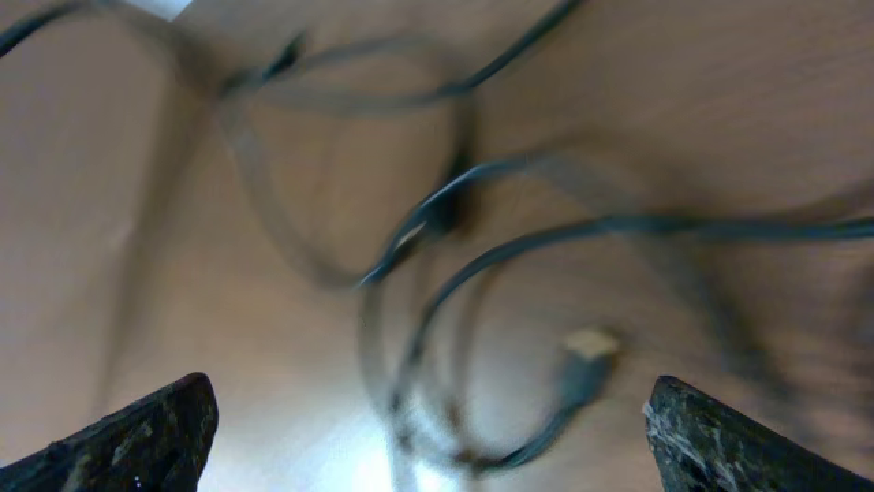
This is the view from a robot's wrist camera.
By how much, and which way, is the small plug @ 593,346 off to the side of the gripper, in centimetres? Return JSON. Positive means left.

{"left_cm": -6.2}

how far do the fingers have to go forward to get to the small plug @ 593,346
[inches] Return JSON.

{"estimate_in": 2.8}

